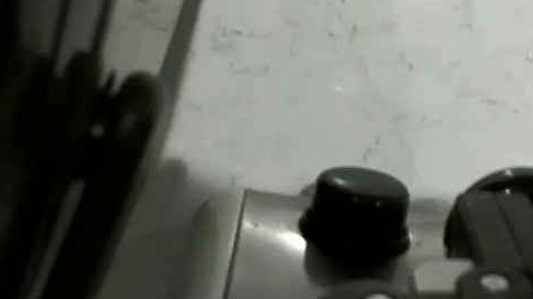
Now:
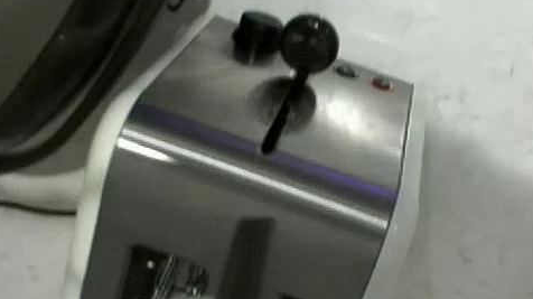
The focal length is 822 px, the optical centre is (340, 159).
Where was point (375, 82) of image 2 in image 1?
out of view
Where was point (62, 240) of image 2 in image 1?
out of view
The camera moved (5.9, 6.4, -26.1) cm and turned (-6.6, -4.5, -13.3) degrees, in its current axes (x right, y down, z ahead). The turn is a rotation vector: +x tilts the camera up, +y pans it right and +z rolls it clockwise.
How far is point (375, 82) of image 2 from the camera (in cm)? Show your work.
Match in image 1: out of view, so can't triangulate
Estimated depth ≈ 45.7 cm
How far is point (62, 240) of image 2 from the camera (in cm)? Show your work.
Match in image 1: out of view, so can't triangulate
Estimated depth ≈ 61.3 cm
